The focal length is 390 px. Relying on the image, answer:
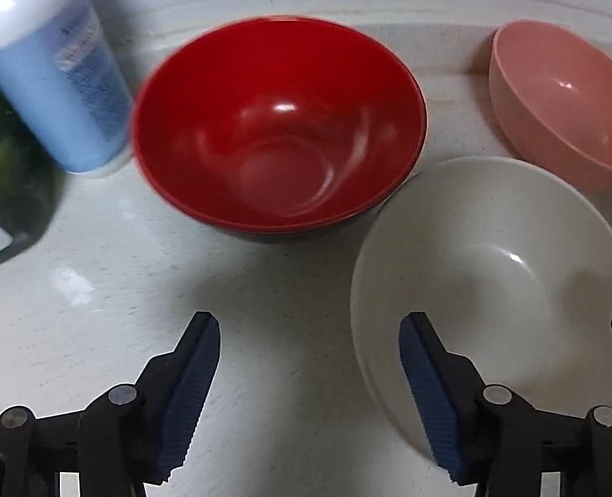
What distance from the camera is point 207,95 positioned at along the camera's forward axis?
16.6cm

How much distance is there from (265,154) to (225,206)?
3.8cm

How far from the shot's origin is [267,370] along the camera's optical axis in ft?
0.52

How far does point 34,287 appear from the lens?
6.70 inches

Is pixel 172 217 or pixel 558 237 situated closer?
pixel 558 237

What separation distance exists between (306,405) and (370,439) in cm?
3.0

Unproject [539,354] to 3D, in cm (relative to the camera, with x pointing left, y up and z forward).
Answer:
(-11.0, -5.2, 15.8)

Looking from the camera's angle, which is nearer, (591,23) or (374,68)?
(374,68)

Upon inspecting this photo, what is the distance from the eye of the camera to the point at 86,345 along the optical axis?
159mm

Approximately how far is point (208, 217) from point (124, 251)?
0.279ft

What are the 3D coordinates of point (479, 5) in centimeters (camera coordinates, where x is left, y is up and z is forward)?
(-10.9, 15.0, 19.2)

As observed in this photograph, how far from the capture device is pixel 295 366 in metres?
0.16

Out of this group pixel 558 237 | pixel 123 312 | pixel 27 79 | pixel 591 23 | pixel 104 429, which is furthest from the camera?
pixel 591 23

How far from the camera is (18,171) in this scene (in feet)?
0.50

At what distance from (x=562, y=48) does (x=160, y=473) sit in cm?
29.2

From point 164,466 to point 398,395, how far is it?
2.88 inches

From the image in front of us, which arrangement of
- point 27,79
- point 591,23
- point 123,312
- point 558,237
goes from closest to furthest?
point 27,79
point 558,237
point 123,312
point 591,23

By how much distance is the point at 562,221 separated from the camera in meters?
0.14

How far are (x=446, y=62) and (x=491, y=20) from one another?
4.3 cm

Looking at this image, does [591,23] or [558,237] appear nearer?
[558,237]

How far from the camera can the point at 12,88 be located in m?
0.12

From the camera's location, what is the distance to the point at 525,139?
0.17m

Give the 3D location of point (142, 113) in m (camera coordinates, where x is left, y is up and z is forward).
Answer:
(0.065, 0.052, 0.139)
